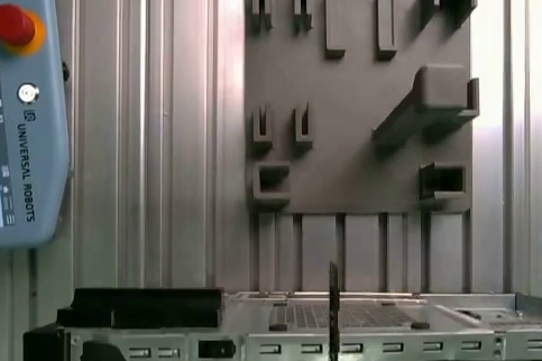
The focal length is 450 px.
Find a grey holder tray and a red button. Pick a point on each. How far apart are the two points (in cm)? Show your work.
Grey holder tray: pixel (361, 92), depth ≈ 40.5 cm
Red button: pixel (10, 25), depth ≈ 33.7 cm
Difference in the image plane ≈ 27.9 cm
Depth difference = 40.5 - 33.7 = 6.8 cm
Straight-line distance = sqrt(difference in the image plane^2 + depth difference^2) = sqrt(27.9^2 + 6.8^2) = 28.7 cm
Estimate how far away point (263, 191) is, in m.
0.387
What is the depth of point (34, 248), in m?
0.399
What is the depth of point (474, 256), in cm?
41.7
